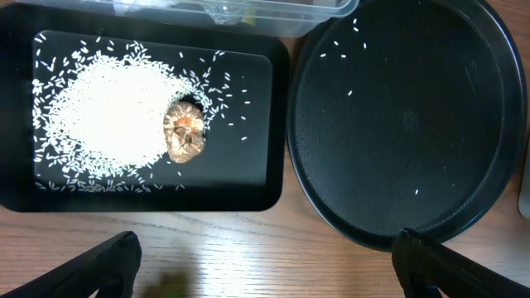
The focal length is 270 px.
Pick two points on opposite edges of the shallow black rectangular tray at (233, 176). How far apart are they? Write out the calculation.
True size ≈ 19.4 cm
Edge pixels: (144, 21), (144, 210)
Size in the image = 210 - 21 = 189 px
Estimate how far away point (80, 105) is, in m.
0.279
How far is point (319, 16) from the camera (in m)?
0.227
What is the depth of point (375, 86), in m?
0.350
